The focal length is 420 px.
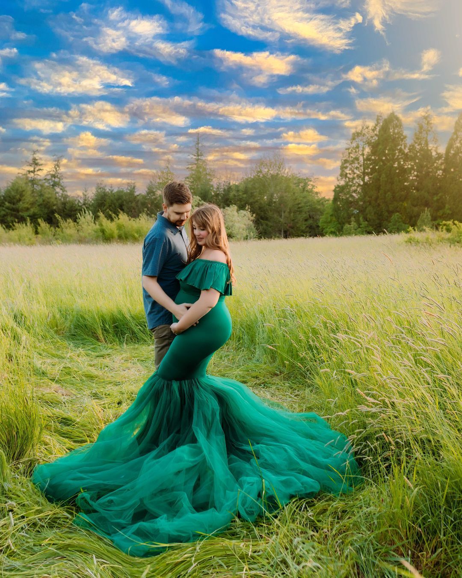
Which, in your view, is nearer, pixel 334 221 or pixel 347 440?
pixel 347 440

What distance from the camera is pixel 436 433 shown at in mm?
2438

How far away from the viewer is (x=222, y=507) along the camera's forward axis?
2.26m

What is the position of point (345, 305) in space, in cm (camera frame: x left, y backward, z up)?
(-120, -438, -18)

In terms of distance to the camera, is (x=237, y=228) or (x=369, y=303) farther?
(x=237, y=228)

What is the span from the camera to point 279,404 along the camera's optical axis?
3801 millimetres

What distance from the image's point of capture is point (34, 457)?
2939 mm

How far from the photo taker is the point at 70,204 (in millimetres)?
27453

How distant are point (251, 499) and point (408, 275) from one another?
373 centimetres

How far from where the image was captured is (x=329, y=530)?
2.14 m

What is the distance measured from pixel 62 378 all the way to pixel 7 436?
1.75 meters

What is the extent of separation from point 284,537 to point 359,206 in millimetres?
28970

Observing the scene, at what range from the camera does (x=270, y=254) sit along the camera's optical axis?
10.9 meters

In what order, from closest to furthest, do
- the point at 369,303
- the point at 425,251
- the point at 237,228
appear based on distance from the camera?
1. the point at 369,303
2. the point at 425,251
3. the point at 237,228

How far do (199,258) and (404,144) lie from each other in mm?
29566

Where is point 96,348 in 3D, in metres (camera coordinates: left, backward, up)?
(1.92, -5.96, -0.86)

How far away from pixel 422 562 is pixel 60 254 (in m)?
10.7

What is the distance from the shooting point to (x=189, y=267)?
8.83ft

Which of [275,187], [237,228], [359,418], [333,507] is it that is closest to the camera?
[333,507]

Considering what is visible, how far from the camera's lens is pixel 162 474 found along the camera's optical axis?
95.2 inches

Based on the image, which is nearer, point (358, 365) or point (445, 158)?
point (358, 365)

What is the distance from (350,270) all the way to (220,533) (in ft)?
13.4

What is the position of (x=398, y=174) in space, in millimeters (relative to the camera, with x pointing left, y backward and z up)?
(-11206, -27891, 7705)
